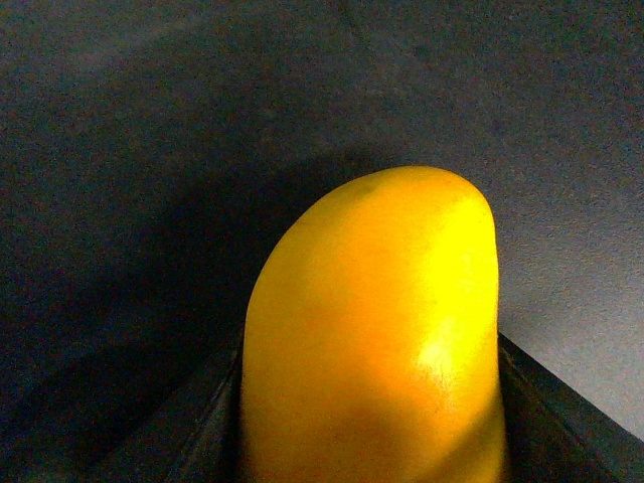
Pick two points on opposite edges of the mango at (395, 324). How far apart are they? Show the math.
Physical size ≈ 5.0 cm
Endpoints: (246, 324), (497, 324)
Size in pixels = 497 - 246 = 251 px
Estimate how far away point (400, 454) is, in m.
0.064
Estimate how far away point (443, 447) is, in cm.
6.6
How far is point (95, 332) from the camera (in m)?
0.136
